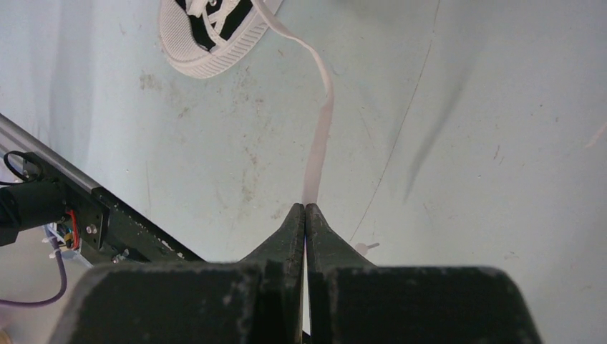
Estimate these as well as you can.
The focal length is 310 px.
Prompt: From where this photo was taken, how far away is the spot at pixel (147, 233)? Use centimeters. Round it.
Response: Approximately 39cm.

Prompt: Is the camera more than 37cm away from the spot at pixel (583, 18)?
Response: No.

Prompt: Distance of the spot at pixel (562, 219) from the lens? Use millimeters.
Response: Approximately 203mm.

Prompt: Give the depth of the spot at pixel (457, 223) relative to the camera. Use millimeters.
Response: Approximately 232mm.

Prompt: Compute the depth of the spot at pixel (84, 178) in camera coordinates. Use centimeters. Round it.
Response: Approximately 44cm.

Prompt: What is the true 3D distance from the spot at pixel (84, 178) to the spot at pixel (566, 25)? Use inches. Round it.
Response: Approximately 22in.

